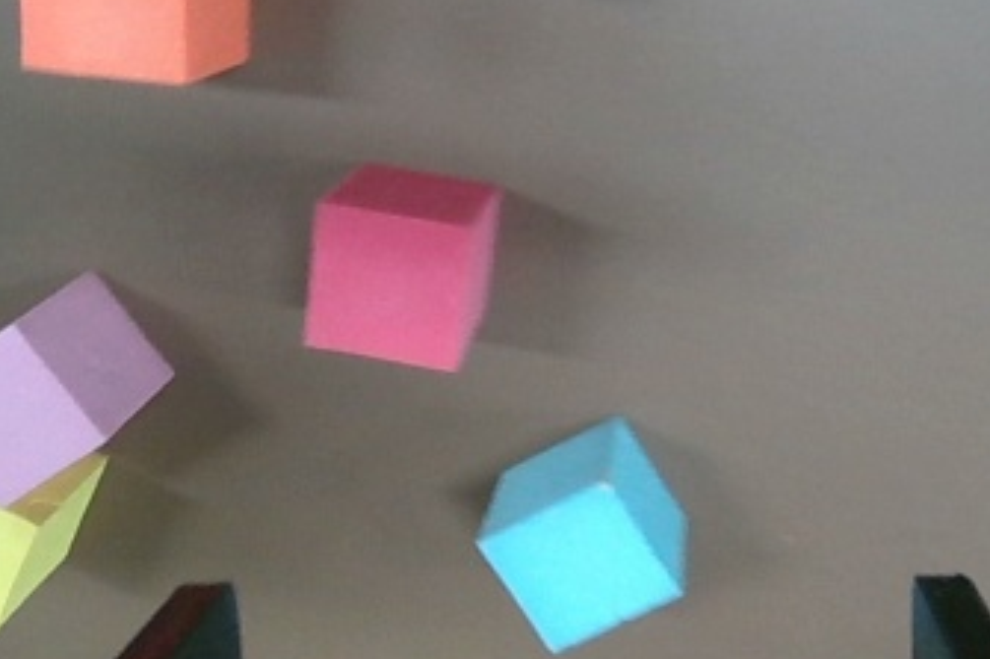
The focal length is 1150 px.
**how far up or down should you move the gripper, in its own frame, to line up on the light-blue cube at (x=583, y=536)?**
Down 4.6 inches

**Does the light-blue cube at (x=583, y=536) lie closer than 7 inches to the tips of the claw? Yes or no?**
No

